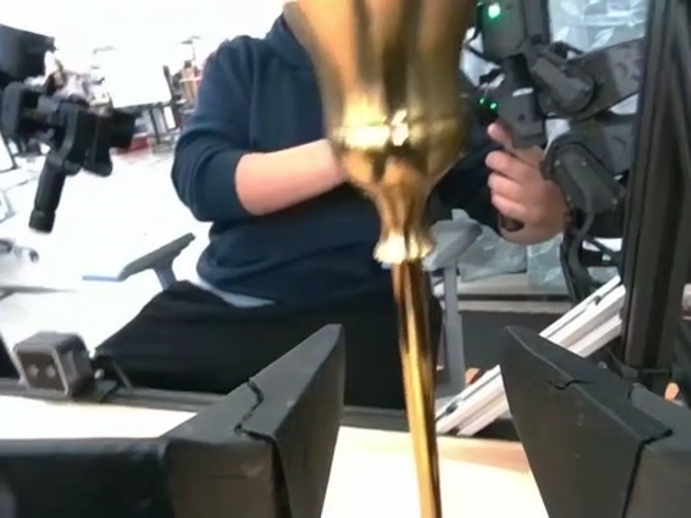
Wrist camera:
(1) How far apart are the spot at pixel 64,416 and the spot at pixel 353,438 in real space, point to point? In cm, please.
Solution: Close to 21.9 cm.
(2) Depth of the spot at pixel 353,438 from the viewer? In cm, please.
Solution: 32.2 cm from the camera.
(3) The spot at pixel 167,425 is how far from the camera? In cm, please.
Solution: 34.6 cm, roughly.
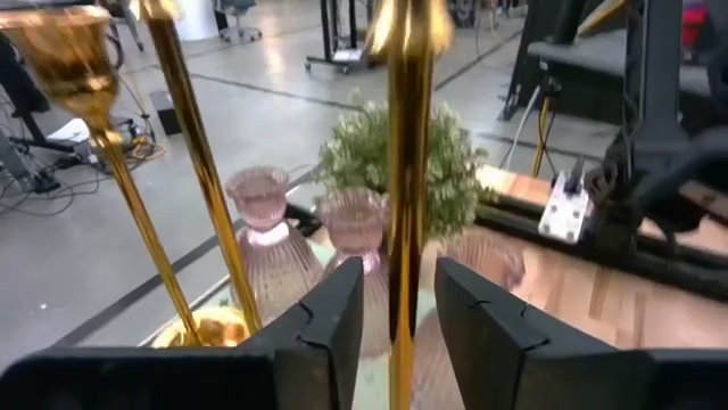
(4) How far apart are the spot at pixel 538,245 and the spot at pixel 488,388 in real space, point to point? In cm, please.
Solution: Close to 50.6 cm.
(5) Depth of the spot at pixel 281,218 from the viewer? In cm, please.
Solution: 25.7 cm from the camera.
(6) The spot at pixel 573,189 is how far from the camera? In cm, please.
Solution: 55.0 cm, roughly.
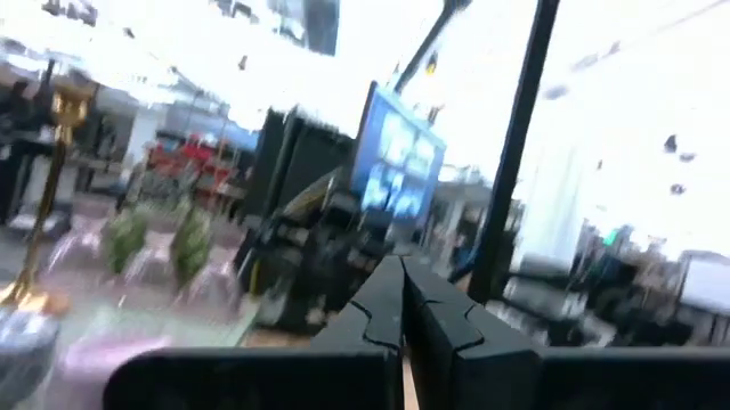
(7) How far apart are the spot at pixel 8,206 and the spot at pixel 485,256 in real space, point to point? In cm, please.
Solution: Close to 380.2 cm.
(8) Depth of the spot at pixel 8,206 from the viewer? In cm, please.
Solution: 293.3 cm from the camera.
(9) The spot at pixel 349,352 is how far from the camera? In cm, please.
Solution: 3.6 cm, roughly.
